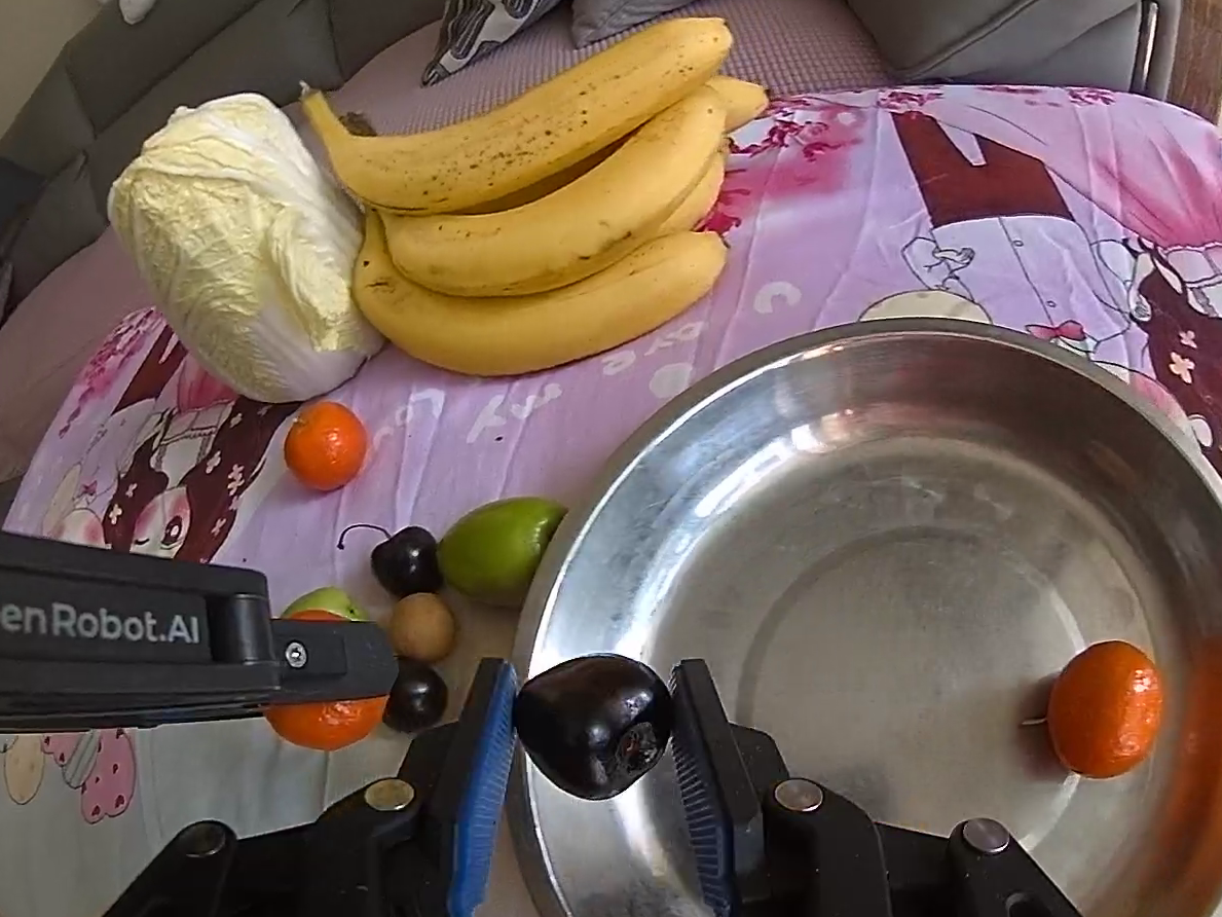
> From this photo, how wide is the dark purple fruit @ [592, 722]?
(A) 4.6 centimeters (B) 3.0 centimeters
B
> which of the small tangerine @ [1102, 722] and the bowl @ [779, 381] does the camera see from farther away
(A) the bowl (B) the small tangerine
A
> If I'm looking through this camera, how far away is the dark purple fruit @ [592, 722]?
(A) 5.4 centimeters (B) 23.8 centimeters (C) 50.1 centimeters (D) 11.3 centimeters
D
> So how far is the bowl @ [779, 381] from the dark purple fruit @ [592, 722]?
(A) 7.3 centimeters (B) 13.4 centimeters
B
